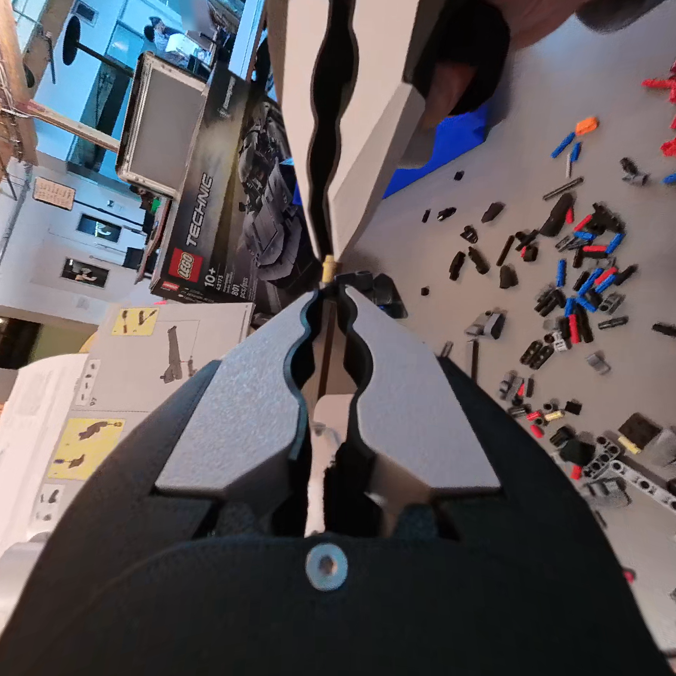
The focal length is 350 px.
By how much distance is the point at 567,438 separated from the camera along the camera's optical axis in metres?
0.266

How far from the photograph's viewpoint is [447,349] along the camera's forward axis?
1.222ft

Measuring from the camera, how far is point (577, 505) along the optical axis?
63 mm

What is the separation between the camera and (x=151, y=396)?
37.0 cm

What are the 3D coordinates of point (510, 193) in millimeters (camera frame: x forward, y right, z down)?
(357, 177, -151)

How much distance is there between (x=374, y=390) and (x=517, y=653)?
50 millimetres

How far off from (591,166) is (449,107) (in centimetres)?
24.9

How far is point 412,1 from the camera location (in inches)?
4.01

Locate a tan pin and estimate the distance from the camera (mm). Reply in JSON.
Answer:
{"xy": [329, 267], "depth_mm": 143}

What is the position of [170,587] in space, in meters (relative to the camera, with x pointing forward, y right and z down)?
(0.048, -0.023, 0.034)

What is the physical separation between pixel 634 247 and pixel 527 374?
122 millimetres

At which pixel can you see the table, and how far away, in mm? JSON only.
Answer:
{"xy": [498, 137], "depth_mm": 384}

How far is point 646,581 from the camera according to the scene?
222mm

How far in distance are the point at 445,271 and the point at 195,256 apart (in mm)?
337

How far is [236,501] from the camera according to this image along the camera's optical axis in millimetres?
63

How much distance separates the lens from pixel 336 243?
0.448 ft
